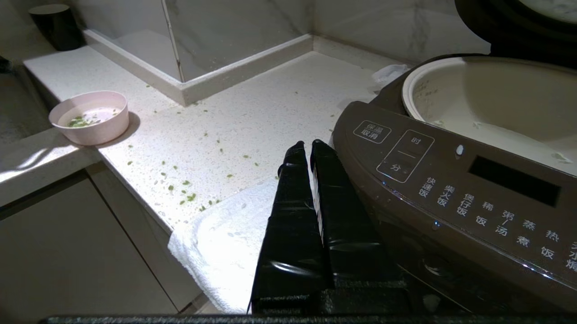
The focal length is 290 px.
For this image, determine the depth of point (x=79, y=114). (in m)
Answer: 0.512
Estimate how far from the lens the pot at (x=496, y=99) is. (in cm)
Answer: 37.5
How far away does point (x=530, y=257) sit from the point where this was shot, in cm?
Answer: 13.4
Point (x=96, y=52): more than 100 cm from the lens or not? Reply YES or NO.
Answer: NO
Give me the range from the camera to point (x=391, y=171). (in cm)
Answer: 17.8
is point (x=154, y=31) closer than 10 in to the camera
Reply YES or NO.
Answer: NO
